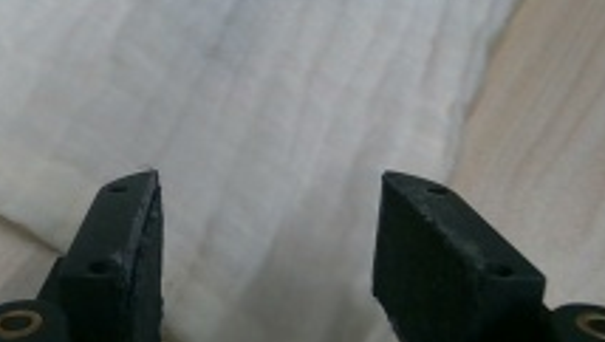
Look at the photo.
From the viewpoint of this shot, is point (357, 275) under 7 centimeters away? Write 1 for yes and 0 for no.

0

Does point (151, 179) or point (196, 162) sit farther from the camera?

point (196, 162)

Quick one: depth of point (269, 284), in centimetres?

~12.4 centimeters

